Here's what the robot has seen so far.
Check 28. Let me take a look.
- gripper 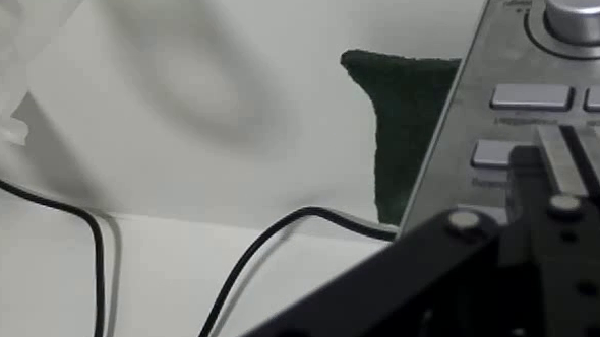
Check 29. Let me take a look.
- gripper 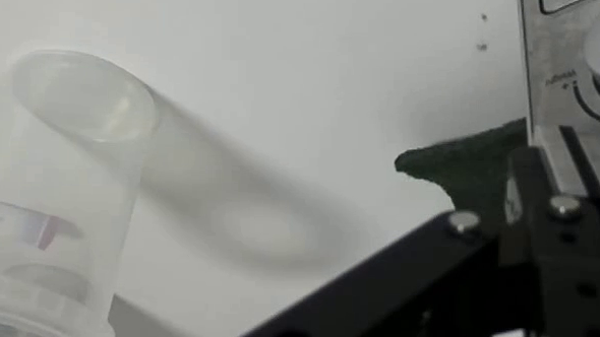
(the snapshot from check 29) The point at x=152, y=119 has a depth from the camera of 38.5 cm.
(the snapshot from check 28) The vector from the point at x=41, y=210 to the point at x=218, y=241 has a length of 23.0 cm.
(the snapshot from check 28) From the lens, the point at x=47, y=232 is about 75.1 cm away.
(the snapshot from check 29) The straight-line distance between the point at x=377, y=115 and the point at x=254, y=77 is 6.6 cm.
